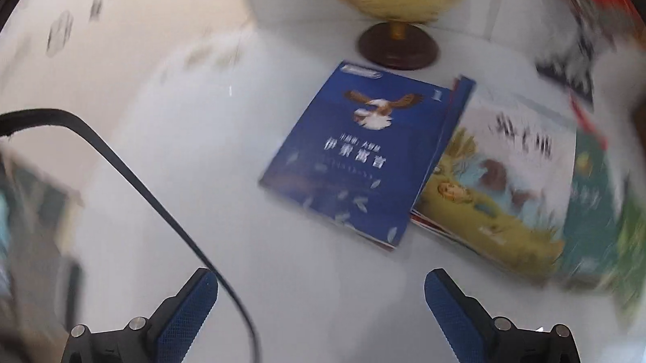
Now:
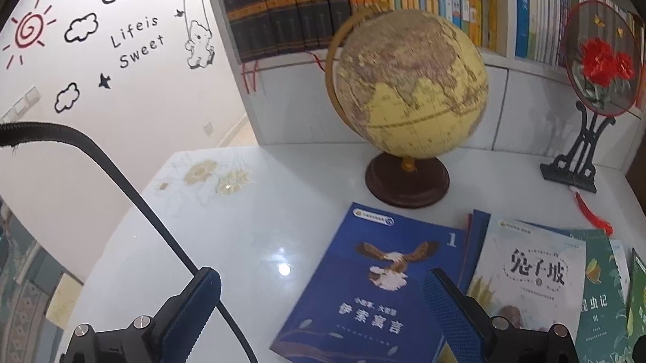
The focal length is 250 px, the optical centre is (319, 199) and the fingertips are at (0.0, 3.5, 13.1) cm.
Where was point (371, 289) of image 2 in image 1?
[355, 128]
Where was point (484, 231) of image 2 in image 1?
[470, 93]
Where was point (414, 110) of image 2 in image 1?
out of view
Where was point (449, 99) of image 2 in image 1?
out of view
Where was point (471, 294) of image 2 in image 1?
[454, 142]
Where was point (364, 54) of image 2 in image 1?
out of view
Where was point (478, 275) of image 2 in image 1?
[462, 126]
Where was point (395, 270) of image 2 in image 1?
[380, 113]
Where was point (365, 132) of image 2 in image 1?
out of view
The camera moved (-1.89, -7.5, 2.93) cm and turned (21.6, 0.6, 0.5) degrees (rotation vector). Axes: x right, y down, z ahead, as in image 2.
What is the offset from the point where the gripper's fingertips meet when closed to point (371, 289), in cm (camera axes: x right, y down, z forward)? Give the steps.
In image 1: (355, 128)
Lens distortion: too large to triangulate
Depth ≈ 26.2 cm
Right of the camera ≈ 5.8 cm
Down from the camera ≈ 10.1 cm
Offset = (right, down, depth) − fingertips = (5.8, 10.1, 26.2) − (0.0, 3.5, 13.1) = (5.8, 6.6, 13.1) cm
Between the fingers? no
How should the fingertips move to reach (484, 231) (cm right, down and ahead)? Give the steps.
In image 1: (470, 93)
Lens distortion: too large to triangulate
Depth ≈ 26.8 cm
Right of the camera ≈ 21.2 cm
Down from the camera ≈ 4.2 cm
Offset = (right, down, depth) − fingertips = (21.2, 4.2, 26.8) − (0.0, 3.5, 13.1) = (21.2, 0.7, 13.7) cm
Between the fingers? no
